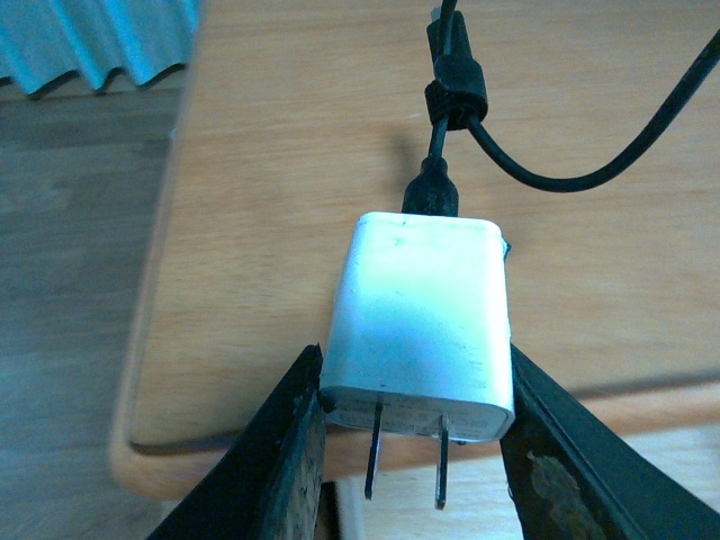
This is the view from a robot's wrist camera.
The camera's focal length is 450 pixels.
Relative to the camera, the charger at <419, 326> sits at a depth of 86 mm.
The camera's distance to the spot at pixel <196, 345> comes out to 152 mm.
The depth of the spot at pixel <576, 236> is 190 mm.
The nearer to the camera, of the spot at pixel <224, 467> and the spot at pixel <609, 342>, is the spot at pixel <224, 467>.
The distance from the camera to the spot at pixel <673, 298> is 171 mm.
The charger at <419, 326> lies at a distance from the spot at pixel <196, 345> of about 95 mm.
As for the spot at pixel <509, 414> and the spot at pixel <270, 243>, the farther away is the spot at pixel <270, 243>.
